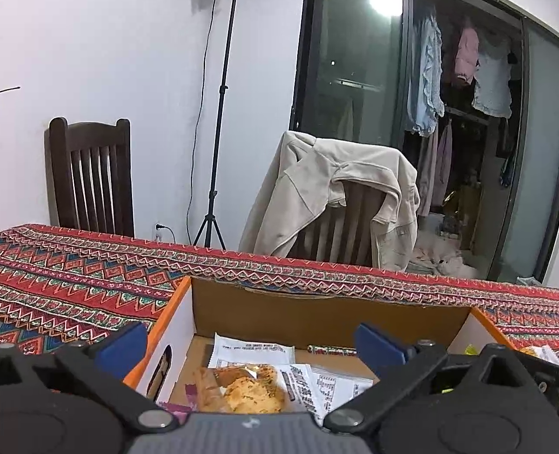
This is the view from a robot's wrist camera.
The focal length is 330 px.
Question: The surface at (2,255): more than 89 centimeters from the lens or not?
Answer: No

Question: So how far away from us is the surface at (384,255) in this picture? I need it in cm. Just the number.
Answer: 112.1

Question: If I'm looking through this camera, how far away is the surface at (33,376)? I need it in cm. Just the number.
Answer: 6.0

Question: So how far away from us is the surface at (14,400) in this picture? I need it in cm. Just the number.
Answer: 4.6

Question: Tell me if the surface at (396,261) is farther away than the surface at (429,35).
Answer: No

Question: Find the depth of the surface at (446,55). I need it in cm. Just the number.
Answer: 224.6

